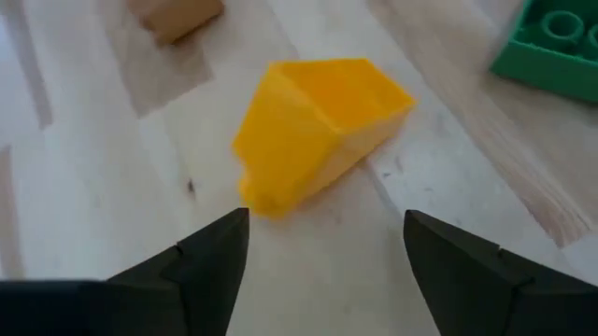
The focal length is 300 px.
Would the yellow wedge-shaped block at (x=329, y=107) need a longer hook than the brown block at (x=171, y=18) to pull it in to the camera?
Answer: no
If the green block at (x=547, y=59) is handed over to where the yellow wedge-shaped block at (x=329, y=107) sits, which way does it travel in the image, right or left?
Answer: left
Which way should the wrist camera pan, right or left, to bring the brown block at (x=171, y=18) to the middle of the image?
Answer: left
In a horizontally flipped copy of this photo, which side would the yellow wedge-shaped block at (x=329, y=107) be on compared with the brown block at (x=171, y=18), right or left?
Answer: left
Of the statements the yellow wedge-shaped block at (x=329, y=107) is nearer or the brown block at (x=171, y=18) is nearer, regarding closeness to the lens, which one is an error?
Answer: the brown block is nearer
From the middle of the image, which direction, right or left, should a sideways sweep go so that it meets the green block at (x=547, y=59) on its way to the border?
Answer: right
